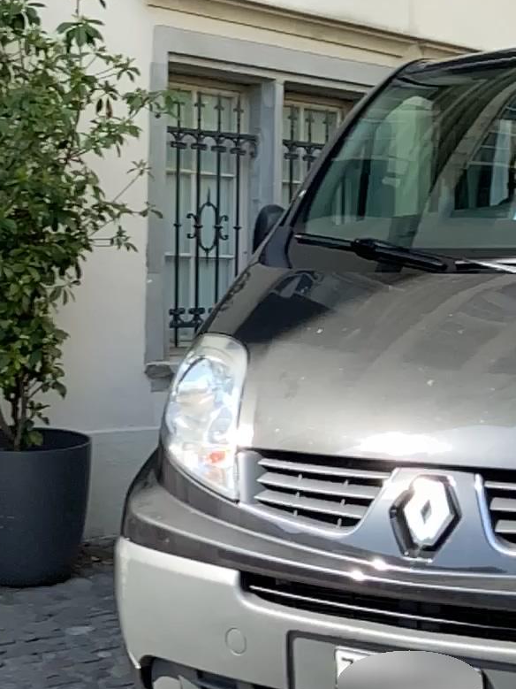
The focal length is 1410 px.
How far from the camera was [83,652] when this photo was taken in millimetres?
4477

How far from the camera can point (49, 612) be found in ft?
16.2

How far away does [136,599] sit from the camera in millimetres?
3304

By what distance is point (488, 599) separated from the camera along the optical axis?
8.57 feet

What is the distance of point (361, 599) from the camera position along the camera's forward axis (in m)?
2.73
